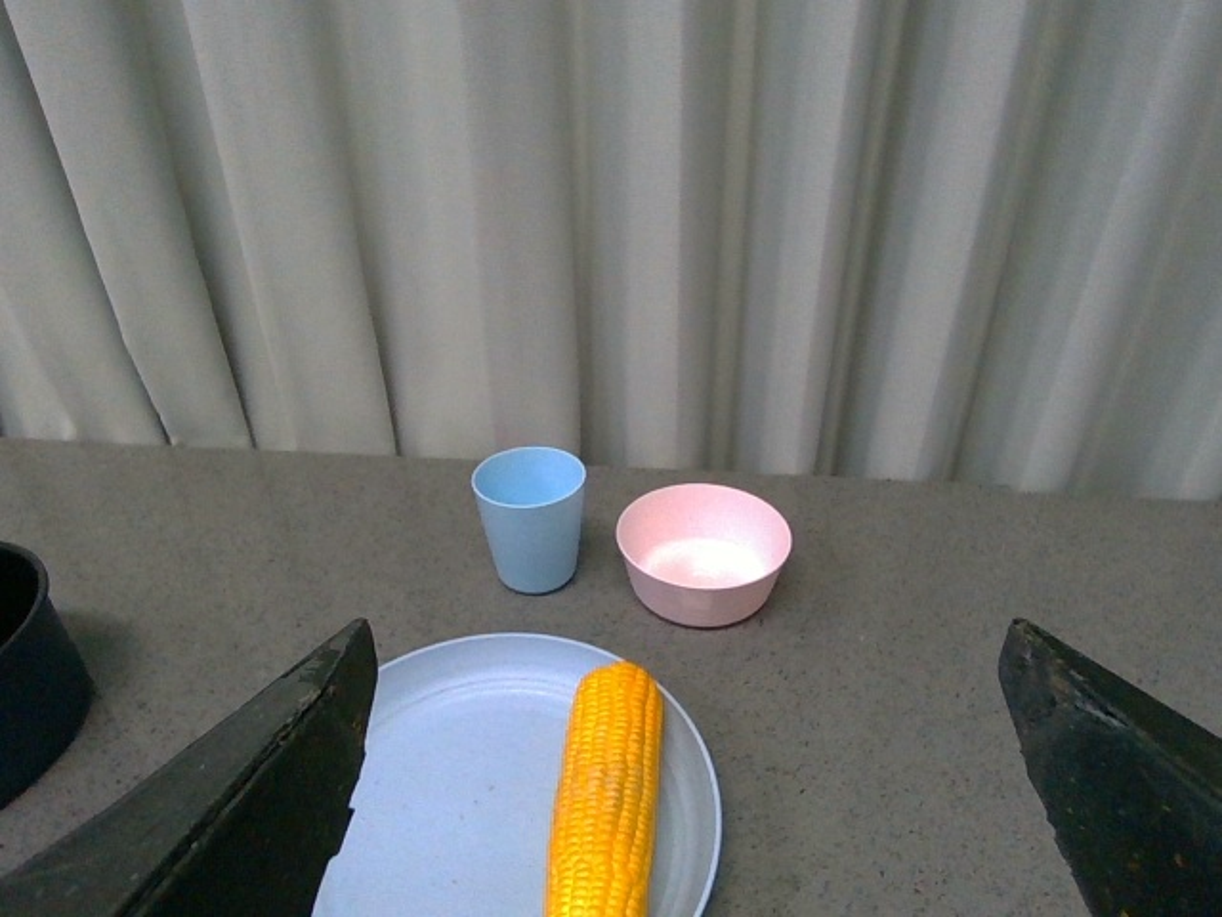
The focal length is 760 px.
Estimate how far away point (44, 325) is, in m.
0.667
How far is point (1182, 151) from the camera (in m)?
0.525
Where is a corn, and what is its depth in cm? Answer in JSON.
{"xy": [600, 858], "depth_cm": 31.7}
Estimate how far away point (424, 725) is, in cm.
43.3
